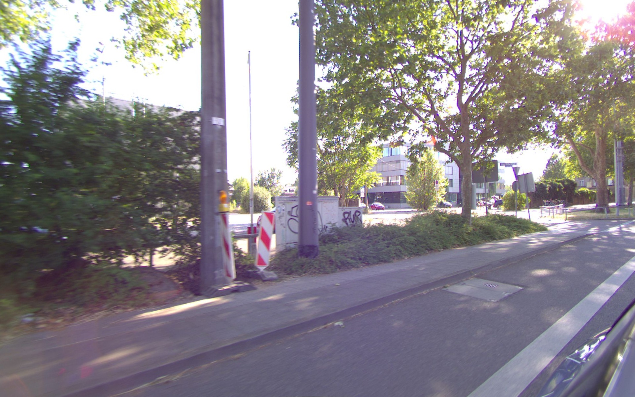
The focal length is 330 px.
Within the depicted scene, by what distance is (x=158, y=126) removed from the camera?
21.2ft

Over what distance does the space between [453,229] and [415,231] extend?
217 cm

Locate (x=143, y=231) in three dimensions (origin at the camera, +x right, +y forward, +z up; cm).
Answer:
(-305, 590, -64)

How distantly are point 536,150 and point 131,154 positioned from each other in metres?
43.9

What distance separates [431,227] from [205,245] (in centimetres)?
710

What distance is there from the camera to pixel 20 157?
4.19 metres

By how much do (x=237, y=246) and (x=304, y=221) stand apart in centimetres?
151

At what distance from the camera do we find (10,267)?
4.96 m

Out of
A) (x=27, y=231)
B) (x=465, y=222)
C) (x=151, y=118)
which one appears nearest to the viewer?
(x=27, y=231)

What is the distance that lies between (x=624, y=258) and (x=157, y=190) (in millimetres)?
10502

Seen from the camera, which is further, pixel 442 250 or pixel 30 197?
pixel 442 250

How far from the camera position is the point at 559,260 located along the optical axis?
302 inches

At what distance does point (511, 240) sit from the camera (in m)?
11.0

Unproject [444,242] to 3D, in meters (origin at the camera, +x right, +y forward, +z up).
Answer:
(3.91, 9.76, -1.38)

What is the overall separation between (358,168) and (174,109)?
21958 millimetres

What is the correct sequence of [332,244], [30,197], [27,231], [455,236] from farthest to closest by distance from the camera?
[455,236]
[332,244]
[27,231]
[30,197]

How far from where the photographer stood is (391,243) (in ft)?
28.0

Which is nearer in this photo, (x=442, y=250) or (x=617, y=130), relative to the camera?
(x=442, y=250)

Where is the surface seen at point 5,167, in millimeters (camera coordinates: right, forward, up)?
(-3586, 3829, 303)

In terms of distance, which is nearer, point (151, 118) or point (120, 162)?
point (120, 162)

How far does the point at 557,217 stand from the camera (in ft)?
78.2

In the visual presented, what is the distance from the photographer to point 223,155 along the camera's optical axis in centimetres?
580

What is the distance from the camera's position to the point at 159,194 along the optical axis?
578 cm
